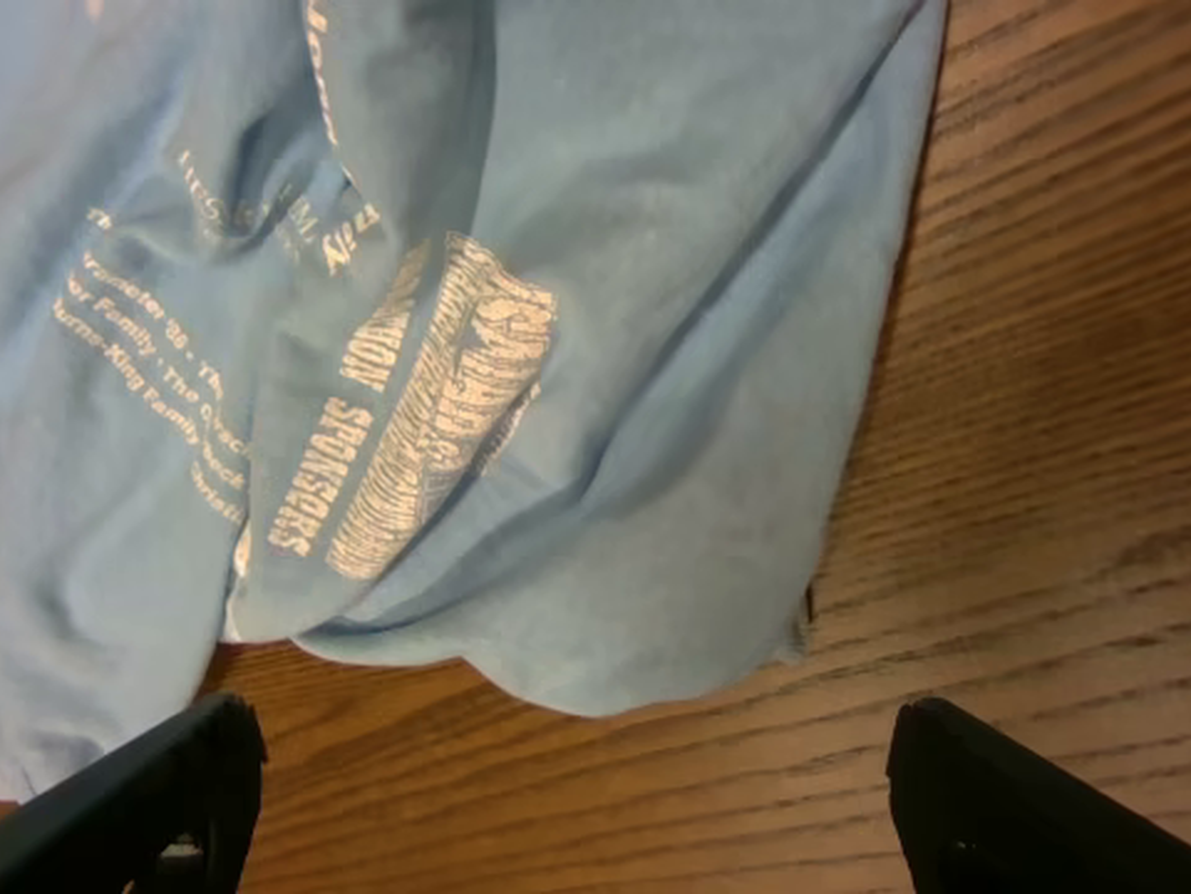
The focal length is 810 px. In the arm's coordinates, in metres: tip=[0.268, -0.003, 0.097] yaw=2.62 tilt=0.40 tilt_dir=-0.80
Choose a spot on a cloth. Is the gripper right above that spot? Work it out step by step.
Cloth: at (336, 311)
Spot straight below the gripper: (729, 489)
Error right in the picture ≈ -0.098 m
Error up in the picture ≈ 0.032 m
Picture right, in the arm's axes = (cos(yaw), sin(yaw)) = (cos(2.62), sin(2.62)) = (-0.867, 0.498)
Picture up, in the arm's axes = (-sin(yaw), cos(yaw)) = (-0.498, -0.867)
Move = error right × picture right + error up × picture up = -0.098 × (-0.867, 0.498) + 0.032 × (-0.498, -0.867) = (0.069, -0.077) m
Goal = tip + move = (0.268, -0.003) + (0.069, -0.077) = (0.337, -0.080) m
Length of the move = √(0.069² + (-0.077)²) = 0.103 m
Lined up (within 0.02 m)? 0.103 ≥ 0.02, so no
